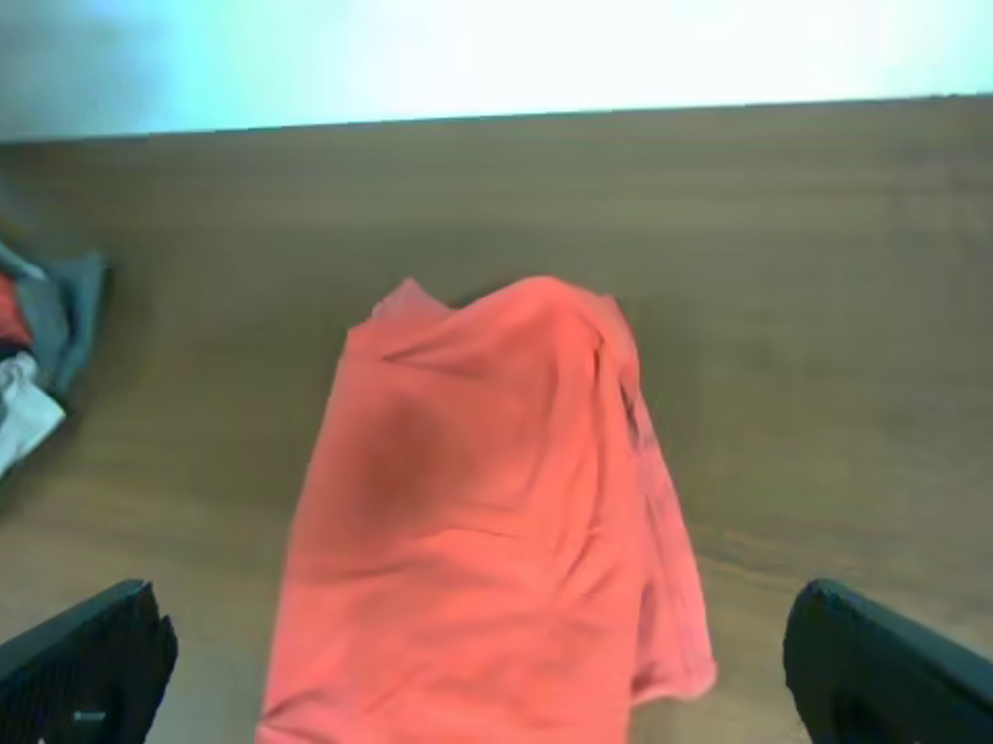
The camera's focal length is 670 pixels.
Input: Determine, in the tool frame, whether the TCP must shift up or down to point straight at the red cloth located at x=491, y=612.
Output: Down.
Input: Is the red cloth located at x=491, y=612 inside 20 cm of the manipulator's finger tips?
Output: Nope.
